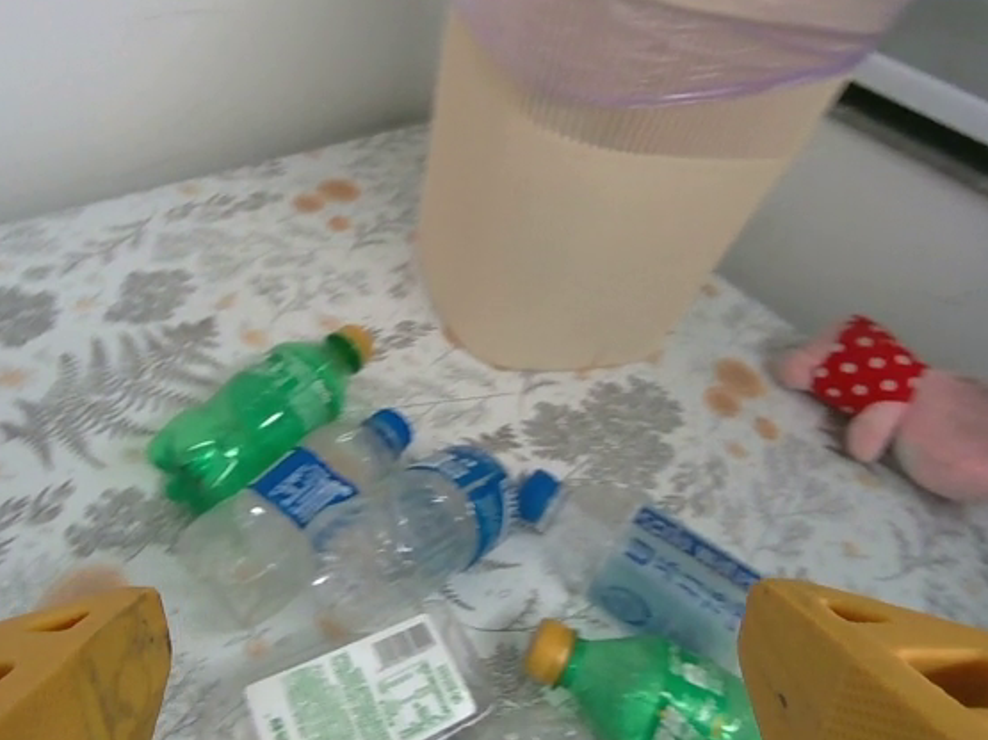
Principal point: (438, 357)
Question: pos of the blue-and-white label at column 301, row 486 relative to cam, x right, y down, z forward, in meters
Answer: [-0.072, 0.068, 0.368]

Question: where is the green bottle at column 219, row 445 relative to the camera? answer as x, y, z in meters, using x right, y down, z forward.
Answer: [-0.119, 0.048, 0.380]

